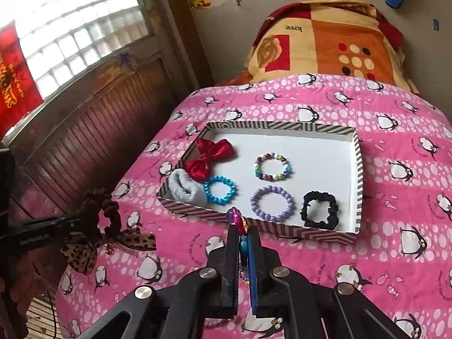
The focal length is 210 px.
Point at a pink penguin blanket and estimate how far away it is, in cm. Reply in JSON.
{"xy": [403, 243], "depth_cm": 21.3}
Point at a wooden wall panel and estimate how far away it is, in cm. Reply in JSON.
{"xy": [95, 128], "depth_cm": 48.5}
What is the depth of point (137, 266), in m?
0.293
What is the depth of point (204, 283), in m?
0.070
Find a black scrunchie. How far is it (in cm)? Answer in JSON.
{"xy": [320, 209], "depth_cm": 28.9}
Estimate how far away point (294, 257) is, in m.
0.254
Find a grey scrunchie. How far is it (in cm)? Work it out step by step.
Position in the image: (183, 189)
Edges: (179, 202), (196, 181)
Span in the image = √((196 - 179)² + (202 - 181)²) = 27 px
Actual span ≈ 4.4 cm
Depth = focal length × actual span / span in the image = 210 × 4.4 / 27 = 34.2 cm
